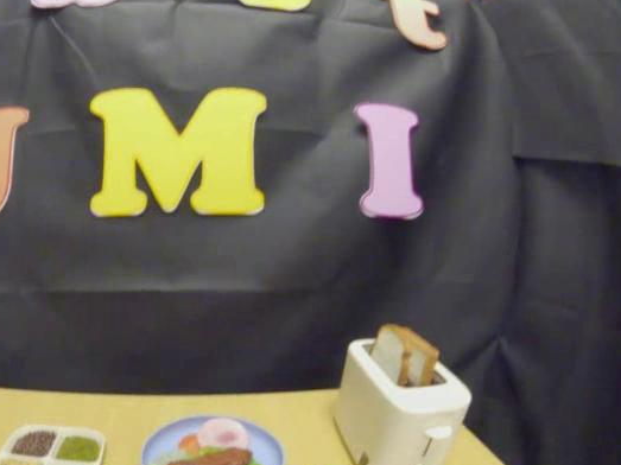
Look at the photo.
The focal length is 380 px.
What distance separates the sectioned tray seen at (46, 456) from the camera? Give it in cm. Don't use digits. Answer: Thirty-five centimetres
Range to the point at (477, 172)? Give it in cm. Don't use digits. Answer: Eighty-eight centimetres
dist the point at (69, 364) to the point at (477, 172)? Give it in cm. Don't use digits. Answer: One hundred seven centimetres
Estimate the camera's range to the point at (405, 132). Give it in cm. Don't use digits. Answer: Eighty-four centimetres
What's the depth to the point at (468, 441)? Give it in cm. Don't use digits. Answer: Fifty-four centimetres
How far is the point at (132, 192) located from the sectioned tray seen at (46, 456)? Give it in cm. Don't use digits. Answer: Fifty-five centimetres
